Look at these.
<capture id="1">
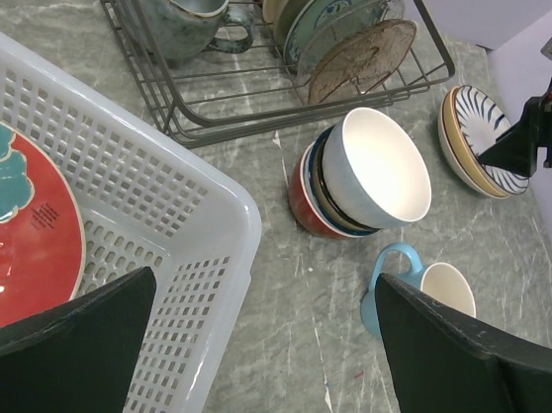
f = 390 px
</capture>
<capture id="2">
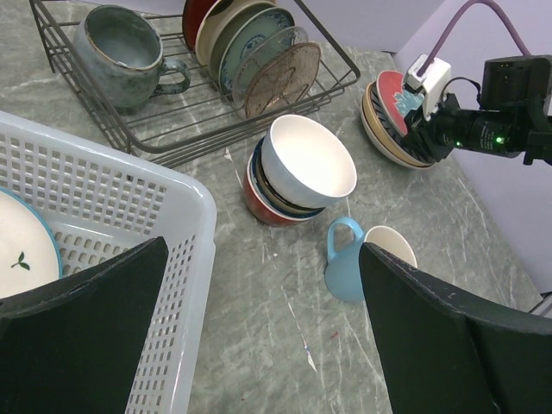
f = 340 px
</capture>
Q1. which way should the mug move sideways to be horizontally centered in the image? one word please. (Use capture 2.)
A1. right

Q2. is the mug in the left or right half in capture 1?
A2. left

